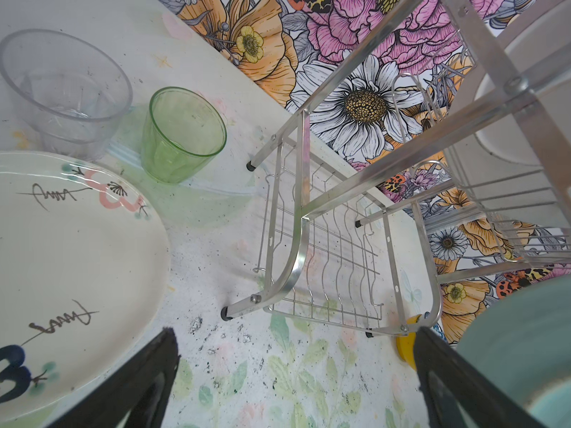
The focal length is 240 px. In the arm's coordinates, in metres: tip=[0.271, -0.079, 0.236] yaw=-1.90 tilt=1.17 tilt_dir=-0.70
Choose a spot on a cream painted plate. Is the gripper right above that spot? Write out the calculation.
Cream painted plate: pixel (66, 256)
Spot straight below the gripper: (143, 361)
Error right in the picture: about -0.089 m
Error up in the picture: about 0.078 m
Picture right, in the arm's axes = (cos(yaw), sin(yaw)) = (cos(-1.90), sin(-1.90)) = (-0.323, -0.946)
Picture up, in the arm's axes = (-sin(yaw), cos(yaw)) = (0.946, -0.323)
Move = error right * picture right + error up * picture up = -0.089 * (-0.323, -0.946) + 0.078 * (0.946, -0.323) = (0.103, 0.059) m
Target = tip + move = (0.271, -0.079) + (0.103, 0.059) = (0.374, -0.020) m
Distance to move = sqrt(0.103^2 + 0.059^2) = 0.119 m
Lined up (within 0.02 m)? 0.119 >= 0.02, so no
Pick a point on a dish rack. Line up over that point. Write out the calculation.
Dish rack: pixel (323, 207)
Spot straight below the gripper: (143, 361)
Error right in the picture: about 0.073 m
Error up in the picture: about 0.111 m
Picture right, in the arm's axes = (cos(yaw), sin(yaw)) = (cos(-1.90), sin(-1.90)) = (-0.323, -0.946)
Picture up, in the arm's axes = (-sin(yaw), cos(yaw)) = (0.946, -0.323)
Move = error right * picture right + error up * picture up = 0.073 * (-0.323, -0.946) + 0.111 * (0.946, -0.323) = (0.081, -0.105) m
Target = tip + move = (0.271, -0.079) + (0.081, -0.105) = (0.352, -0.184) m
Distance to move = sqrt(0.081^2 + (-0.105)^2) = 0.133 m
Lined up to begin with (within 0.02 m)? 0.133 >= 0.02, so no
